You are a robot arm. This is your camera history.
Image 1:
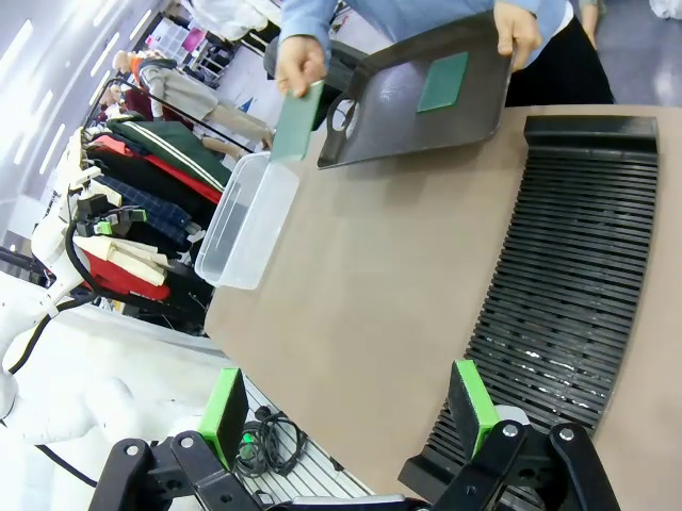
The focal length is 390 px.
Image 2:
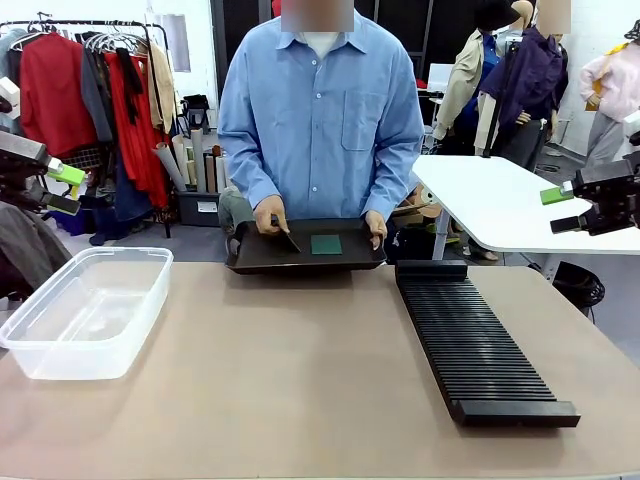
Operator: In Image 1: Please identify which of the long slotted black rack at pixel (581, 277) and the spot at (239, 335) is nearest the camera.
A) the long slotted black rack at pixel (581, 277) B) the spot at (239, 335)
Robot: A) the long slotted black rack at pixel (581, 277)
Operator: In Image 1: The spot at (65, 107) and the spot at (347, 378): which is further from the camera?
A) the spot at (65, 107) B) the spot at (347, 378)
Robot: A) the spot at (65, 107)
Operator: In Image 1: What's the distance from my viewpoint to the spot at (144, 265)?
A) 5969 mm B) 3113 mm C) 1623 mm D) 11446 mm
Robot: C) 1623 mm
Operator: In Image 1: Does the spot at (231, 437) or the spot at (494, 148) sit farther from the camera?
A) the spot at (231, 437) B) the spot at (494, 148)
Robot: B) the spot at (494, 148)
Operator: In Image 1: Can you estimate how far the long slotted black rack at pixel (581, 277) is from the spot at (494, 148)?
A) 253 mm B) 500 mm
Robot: A) 253 mm
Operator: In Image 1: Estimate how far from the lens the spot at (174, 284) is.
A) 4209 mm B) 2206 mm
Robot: B) 2206 mm
